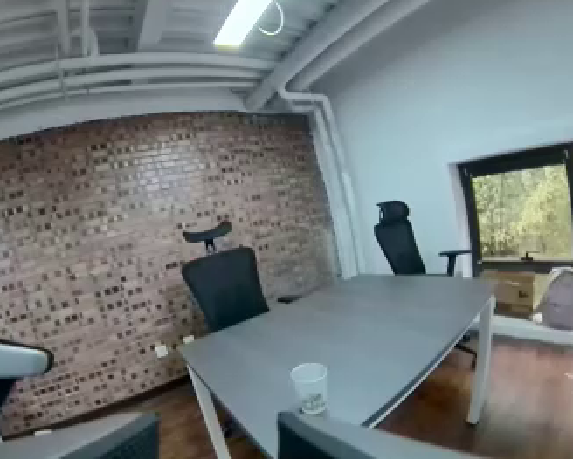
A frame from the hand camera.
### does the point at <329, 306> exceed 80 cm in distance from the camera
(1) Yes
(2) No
1

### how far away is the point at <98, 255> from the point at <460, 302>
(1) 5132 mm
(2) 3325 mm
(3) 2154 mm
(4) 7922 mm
3

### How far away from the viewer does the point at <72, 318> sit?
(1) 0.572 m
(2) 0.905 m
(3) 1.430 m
3

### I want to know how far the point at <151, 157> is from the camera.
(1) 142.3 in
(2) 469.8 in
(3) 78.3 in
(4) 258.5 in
3

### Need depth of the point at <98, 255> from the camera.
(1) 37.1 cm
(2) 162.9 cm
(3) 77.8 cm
2

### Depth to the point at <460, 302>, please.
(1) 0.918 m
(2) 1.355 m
1

